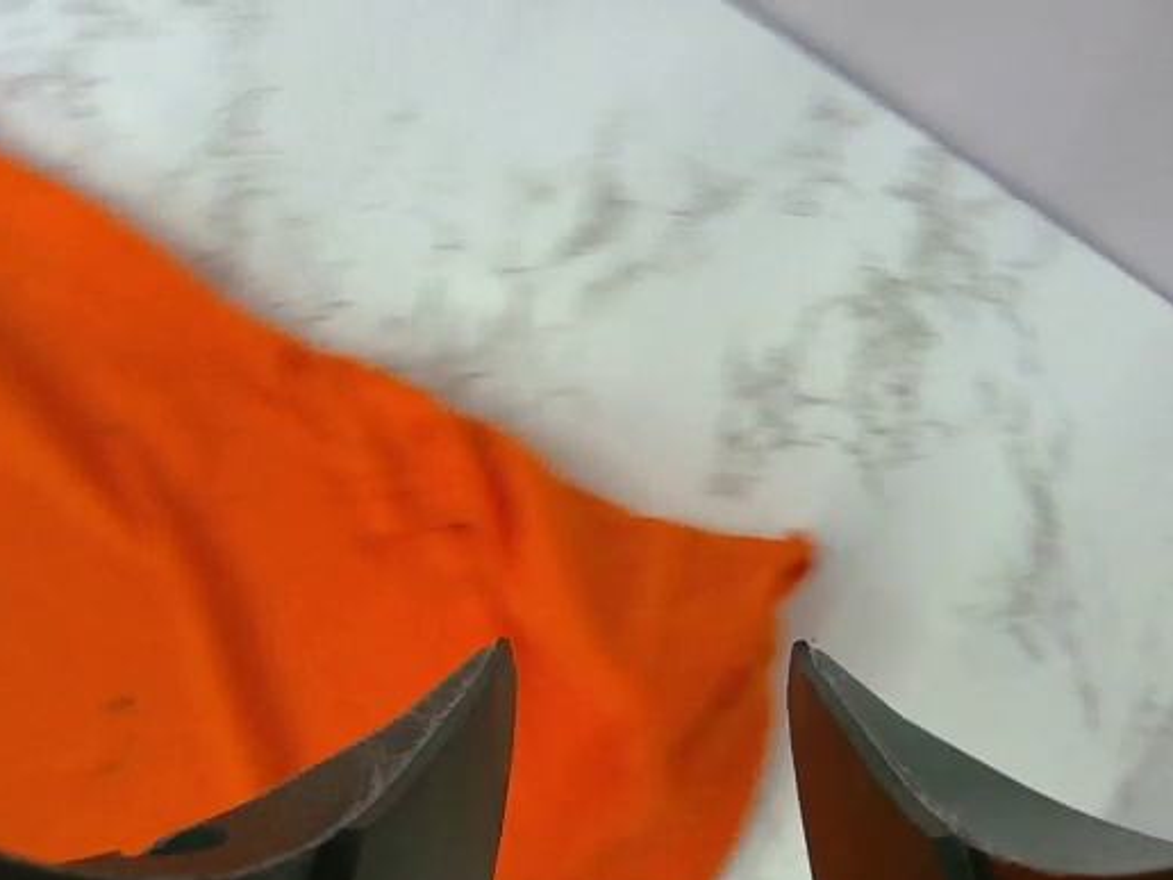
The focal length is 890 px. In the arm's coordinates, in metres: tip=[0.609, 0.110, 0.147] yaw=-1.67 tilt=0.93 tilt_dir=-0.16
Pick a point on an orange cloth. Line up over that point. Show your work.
Orange cloth: pixel (223, 544)
Spot straight below the gripper: (622, 642)
Gap right in the image ≈ -0.121 m
Gap up in the image ≈ 0.029 m
Image right, in the arm's axes = (cos(yaw), sin(yaw)) = (cos(-1.67), sin(-1.67)) = (-0.099, -0.995)
Image up, in the arm's axes = (-sin(yaw), cos(yaw)) = (0.995, -0.099)
Move = gap right * image right + gap up * image up = -0.121 * (-0.099, -0.995) + 0.029 * (0.995, -0.099) = (0.041, 0.118) m
Target = tip + move = (0.609, 0.110) + (0.041, 0.118) = (0.650, 0.228) m
Distance to move = sqrt(0.041^2 + 0.118^2) = 0.125 m
Lined up before the move (within 0.02 m)? 0.125 >= 0.02, so no
